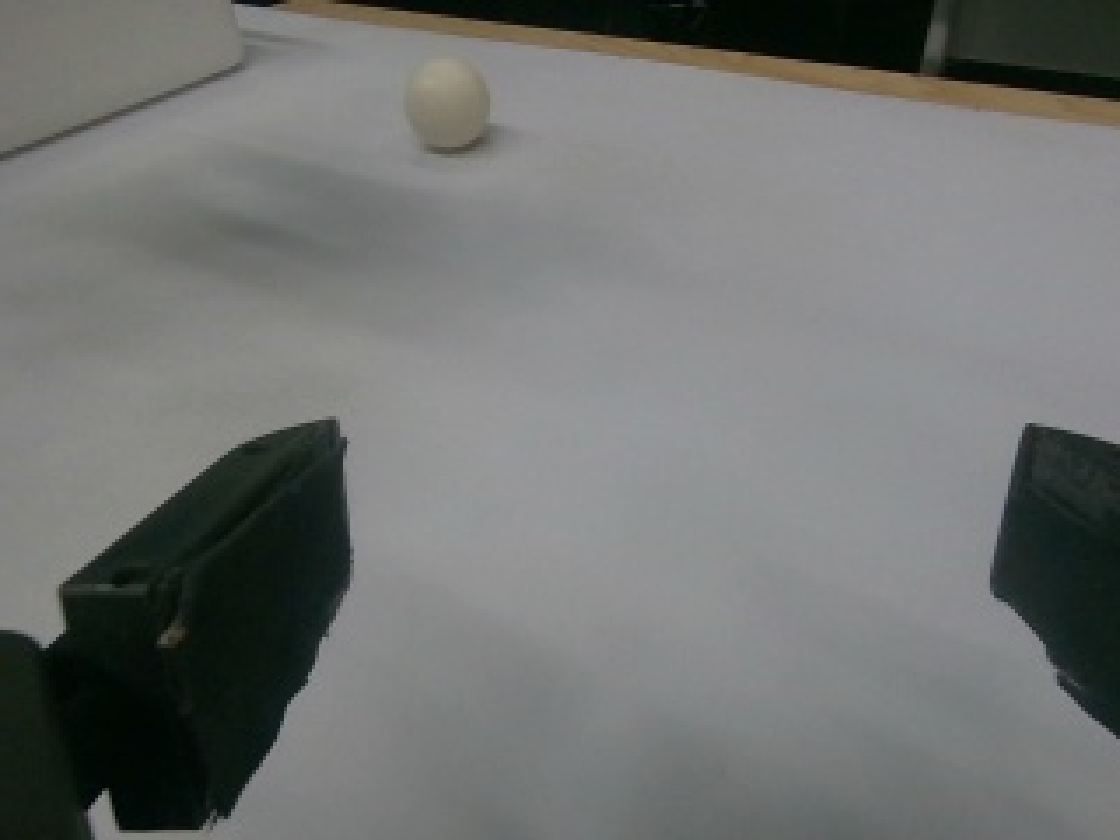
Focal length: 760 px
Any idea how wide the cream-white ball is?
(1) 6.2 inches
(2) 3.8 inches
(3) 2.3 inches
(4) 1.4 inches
4

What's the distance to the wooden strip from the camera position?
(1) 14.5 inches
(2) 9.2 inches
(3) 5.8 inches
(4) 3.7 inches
1

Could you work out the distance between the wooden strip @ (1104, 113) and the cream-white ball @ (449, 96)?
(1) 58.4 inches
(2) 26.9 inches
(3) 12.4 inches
3

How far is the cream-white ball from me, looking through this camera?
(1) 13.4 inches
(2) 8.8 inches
1

